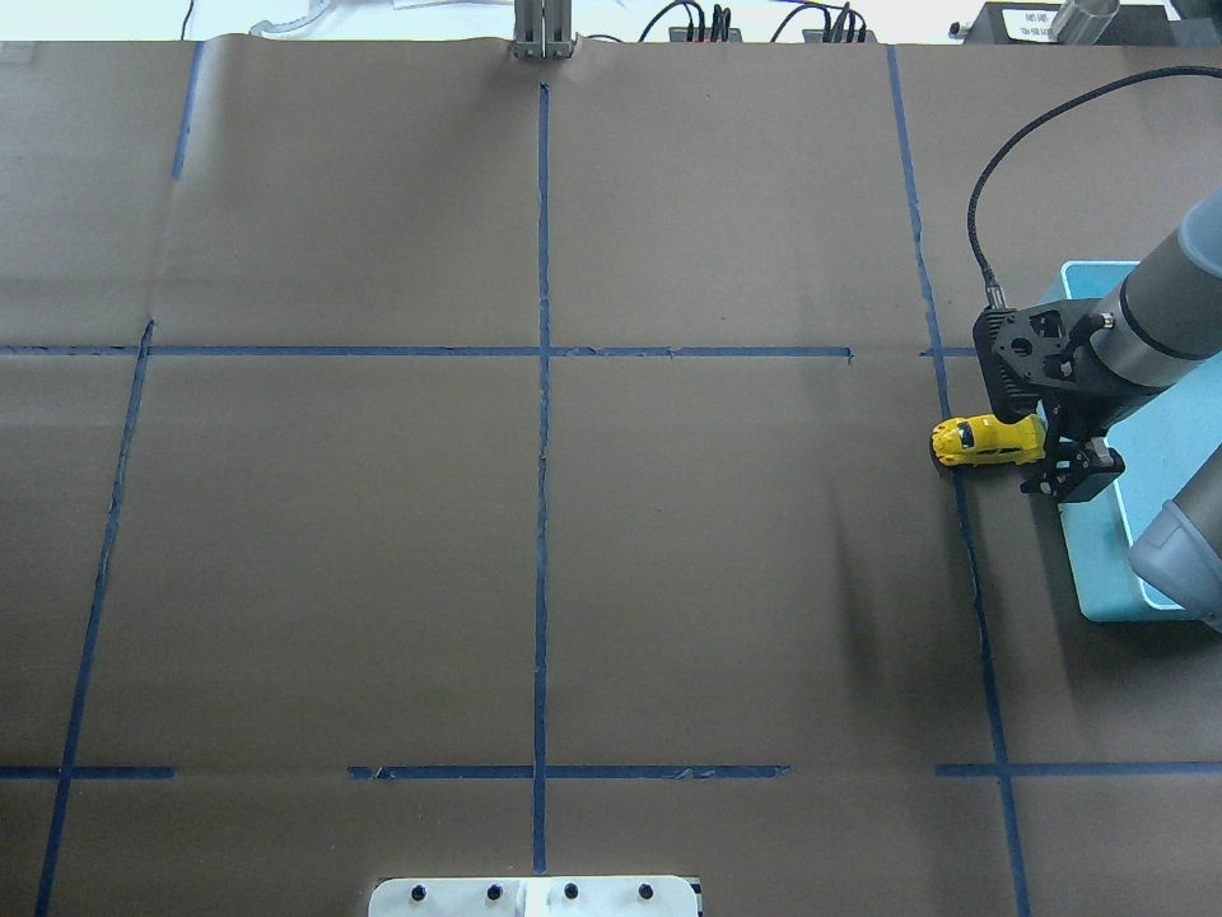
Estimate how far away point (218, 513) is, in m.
0.83
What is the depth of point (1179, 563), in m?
0.53
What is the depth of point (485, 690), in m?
0.78
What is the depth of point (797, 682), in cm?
78.8
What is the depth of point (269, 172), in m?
0.97
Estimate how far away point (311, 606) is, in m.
0.80
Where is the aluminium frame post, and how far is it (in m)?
(542, 29), 0.993 m
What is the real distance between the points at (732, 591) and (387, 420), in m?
0.37
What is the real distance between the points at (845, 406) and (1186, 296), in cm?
36.6
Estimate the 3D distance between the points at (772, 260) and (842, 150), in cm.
16.6
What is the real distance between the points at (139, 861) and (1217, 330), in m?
0.87
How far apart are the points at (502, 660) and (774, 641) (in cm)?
24.4
